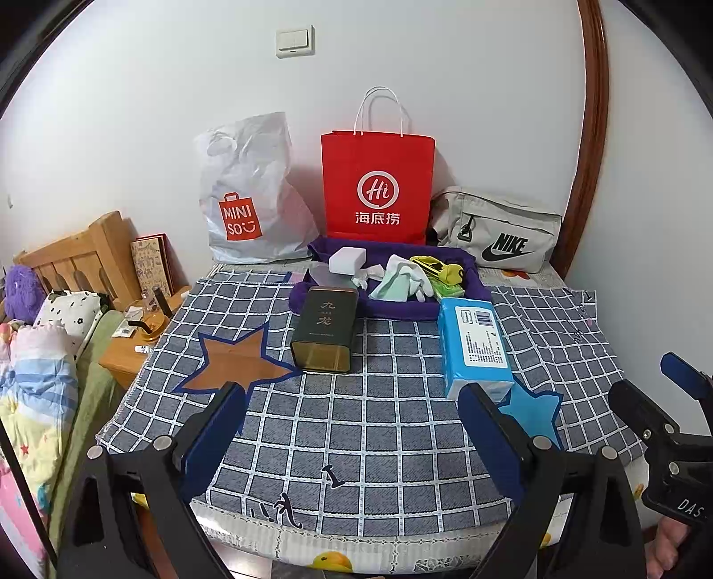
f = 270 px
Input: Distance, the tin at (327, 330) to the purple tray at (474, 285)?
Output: approx. 31 cm
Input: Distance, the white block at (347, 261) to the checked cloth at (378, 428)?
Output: approx. 30 cm
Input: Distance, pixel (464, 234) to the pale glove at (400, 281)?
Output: approx. 23 cm
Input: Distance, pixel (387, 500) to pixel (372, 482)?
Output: approx. 3 cm
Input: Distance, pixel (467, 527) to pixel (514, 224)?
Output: approx. 60 cm
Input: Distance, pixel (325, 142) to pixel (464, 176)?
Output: approx. 36 cm
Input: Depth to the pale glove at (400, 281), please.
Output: approx. 47 cm
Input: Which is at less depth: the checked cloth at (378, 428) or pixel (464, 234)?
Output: the checked cloth at (378, 428)
